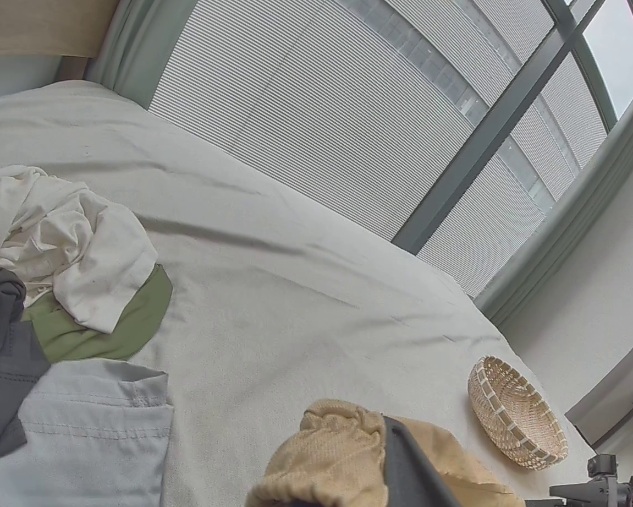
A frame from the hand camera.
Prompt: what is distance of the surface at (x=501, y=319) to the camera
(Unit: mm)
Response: Approximately 1695 millimeters

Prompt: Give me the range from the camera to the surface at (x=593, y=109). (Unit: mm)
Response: Approximately 1183 millimeters

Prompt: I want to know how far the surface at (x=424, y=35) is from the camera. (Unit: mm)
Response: Approximately 1029 millimeters

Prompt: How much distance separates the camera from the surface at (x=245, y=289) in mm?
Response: Approximately 443 millimeters

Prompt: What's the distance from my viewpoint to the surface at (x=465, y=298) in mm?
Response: Approximately 1319 millimeters

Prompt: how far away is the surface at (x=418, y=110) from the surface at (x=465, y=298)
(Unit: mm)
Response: Approximately 957 millimeters

